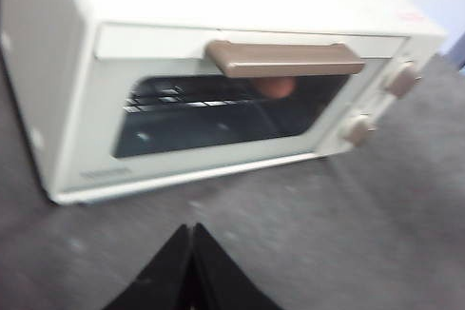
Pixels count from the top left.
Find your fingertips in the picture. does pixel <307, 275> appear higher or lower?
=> lower
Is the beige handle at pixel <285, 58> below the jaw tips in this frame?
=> no
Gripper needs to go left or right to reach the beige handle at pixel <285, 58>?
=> right
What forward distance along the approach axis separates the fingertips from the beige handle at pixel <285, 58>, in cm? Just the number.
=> 19.4
